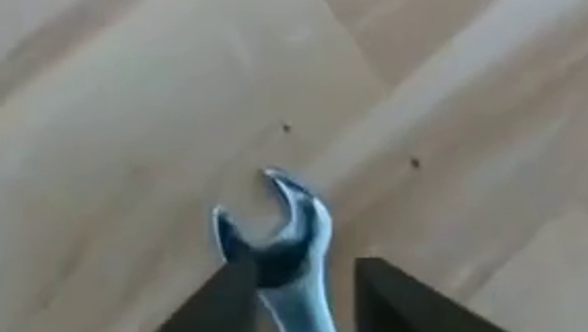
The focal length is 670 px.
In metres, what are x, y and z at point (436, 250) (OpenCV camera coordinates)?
(0.028, 0.017, 0.137)

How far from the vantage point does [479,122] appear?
14.2 cm

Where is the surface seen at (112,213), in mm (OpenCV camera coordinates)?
(-33, 9, 118)

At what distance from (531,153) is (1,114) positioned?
10.6cm

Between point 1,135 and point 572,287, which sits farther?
point 572,287

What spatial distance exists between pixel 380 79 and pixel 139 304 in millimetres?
64

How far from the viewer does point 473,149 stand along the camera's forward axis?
5.55 inches

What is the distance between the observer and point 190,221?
0.122 m

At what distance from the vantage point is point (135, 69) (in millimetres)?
120

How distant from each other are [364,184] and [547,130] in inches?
1.72

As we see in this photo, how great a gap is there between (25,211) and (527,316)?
4.05 inches

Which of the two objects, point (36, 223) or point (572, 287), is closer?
point (36, 223)

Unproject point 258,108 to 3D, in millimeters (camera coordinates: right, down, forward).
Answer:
(-7, -11, 127)

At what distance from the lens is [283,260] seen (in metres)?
0.122

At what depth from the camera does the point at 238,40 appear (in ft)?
0.415

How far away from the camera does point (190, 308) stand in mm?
83

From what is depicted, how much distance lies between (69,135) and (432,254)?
75 mm

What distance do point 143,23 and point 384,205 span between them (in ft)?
0.191

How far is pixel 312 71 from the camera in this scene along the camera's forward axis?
13.1 centimetres

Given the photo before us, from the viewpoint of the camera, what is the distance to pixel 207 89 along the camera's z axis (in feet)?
0.408
